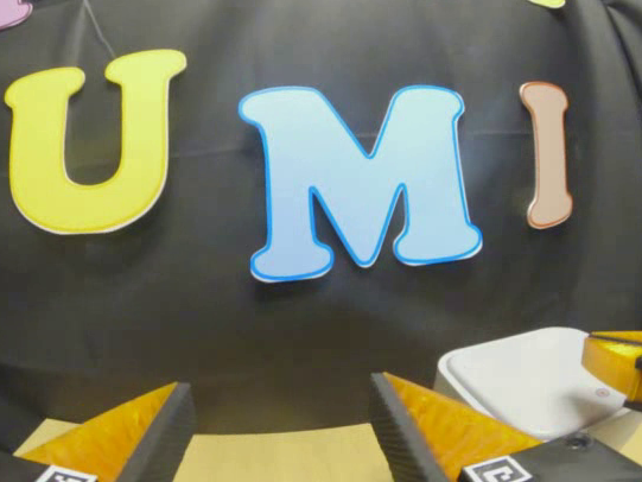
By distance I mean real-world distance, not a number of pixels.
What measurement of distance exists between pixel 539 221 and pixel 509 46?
16.35 inches

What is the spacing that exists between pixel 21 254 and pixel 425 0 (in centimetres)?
94.9

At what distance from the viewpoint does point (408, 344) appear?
0.623m

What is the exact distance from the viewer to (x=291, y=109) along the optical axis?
1.843 ft

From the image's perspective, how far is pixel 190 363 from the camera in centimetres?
57.5

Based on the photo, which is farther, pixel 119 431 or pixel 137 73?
pixel 137 73

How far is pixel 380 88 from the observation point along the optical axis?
1.945ft

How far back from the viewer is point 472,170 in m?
0.631

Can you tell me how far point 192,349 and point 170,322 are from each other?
2.50 inches

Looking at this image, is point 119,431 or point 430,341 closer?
point 119,431

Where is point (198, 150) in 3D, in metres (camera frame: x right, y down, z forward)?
(-0.188, -0.160, 0.552)

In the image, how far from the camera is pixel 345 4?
0.577 metres

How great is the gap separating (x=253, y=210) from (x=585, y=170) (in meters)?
0.713

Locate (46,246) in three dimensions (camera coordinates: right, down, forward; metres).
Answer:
(-0.462, 0.018, 0.524)

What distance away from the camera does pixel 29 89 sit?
487mm

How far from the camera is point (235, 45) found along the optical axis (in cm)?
55.2

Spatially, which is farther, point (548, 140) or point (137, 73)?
point (548, 140)
